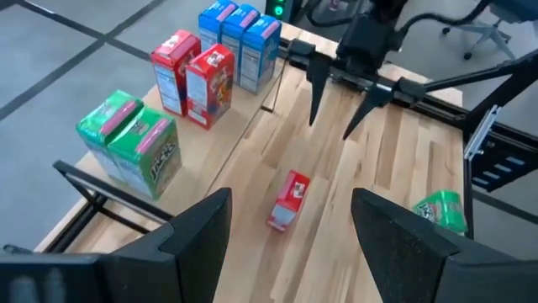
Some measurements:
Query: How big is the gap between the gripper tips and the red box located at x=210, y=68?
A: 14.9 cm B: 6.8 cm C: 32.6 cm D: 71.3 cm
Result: C
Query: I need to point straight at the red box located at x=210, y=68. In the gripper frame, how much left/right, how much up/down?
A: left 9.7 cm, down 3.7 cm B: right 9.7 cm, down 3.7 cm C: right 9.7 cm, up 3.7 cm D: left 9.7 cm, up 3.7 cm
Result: D
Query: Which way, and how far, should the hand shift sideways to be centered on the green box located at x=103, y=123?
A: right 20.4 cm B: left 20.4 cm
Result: B
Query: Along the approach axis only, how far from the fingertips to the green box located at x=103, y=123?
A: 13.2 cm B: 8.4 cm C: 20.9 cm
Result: C
